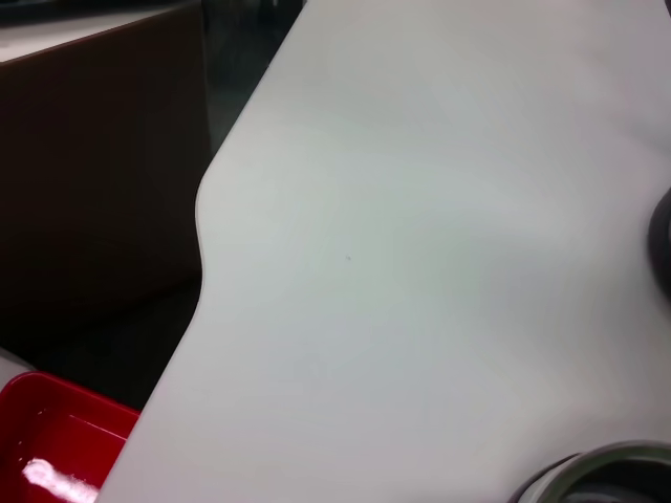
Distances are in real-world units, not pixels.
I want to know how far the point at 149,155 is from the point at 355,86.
Around 48.2 cm
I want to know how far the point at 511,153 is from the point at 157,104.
Around 47.9 cm
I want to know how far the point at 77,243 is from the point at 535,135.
Around 62.5 cm
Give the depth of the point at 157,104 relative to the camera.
Around 66.6 cm
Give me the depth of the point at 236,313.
Around 23.2 cm
